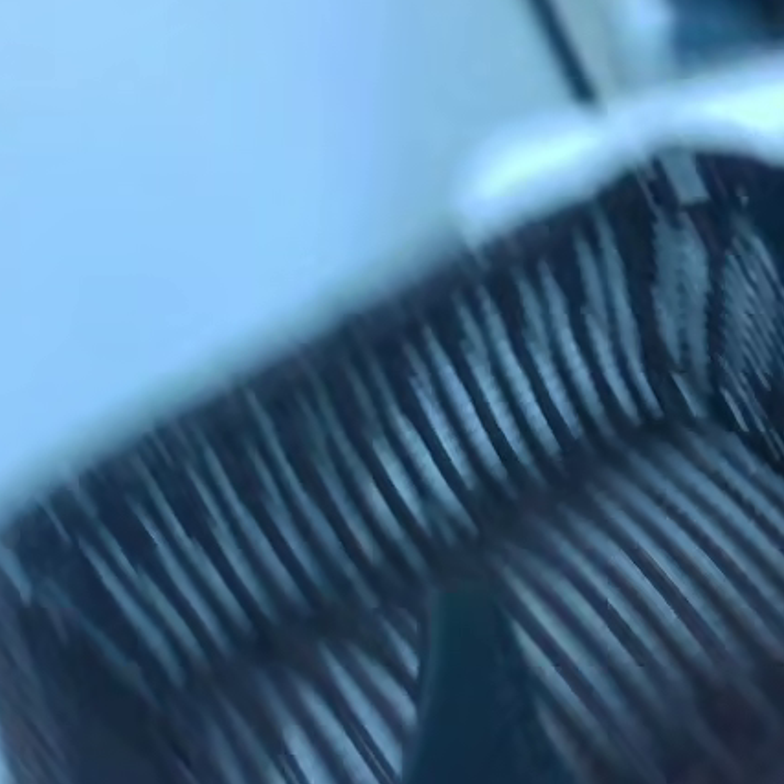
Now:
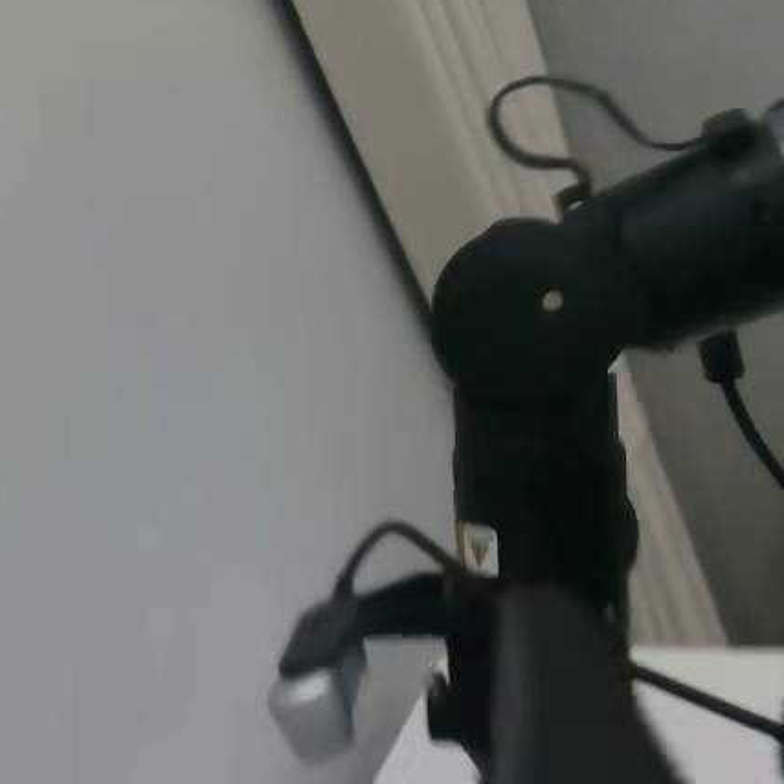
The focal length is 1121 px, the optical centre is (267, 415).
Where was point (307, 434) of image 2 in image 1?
out of view
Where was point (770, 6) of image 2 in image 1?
out of view
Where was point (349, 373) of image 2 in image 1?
out of view
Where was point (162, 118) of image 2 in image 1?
out of view
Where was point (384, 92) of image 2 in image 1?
out of view
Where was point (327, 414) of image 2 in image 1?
out of view
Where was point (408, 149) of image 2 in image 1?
out of view
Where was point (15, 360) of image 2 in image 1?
out of view
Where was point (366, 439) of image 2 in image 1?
out of view
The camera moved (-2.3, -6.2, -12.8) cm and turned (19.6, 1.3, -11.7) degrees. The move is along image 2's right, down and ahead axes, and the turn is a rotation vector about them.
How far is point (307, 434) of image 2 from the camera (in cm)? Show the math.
Match in image 1: out of view, so can't triangulate
Depth by eye ≈ 92.1 cm
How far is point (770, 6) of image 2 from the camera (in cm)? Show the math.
Match in image 1: out of view, so can't triangulate
Depth by eye ≈ 109.7 cm
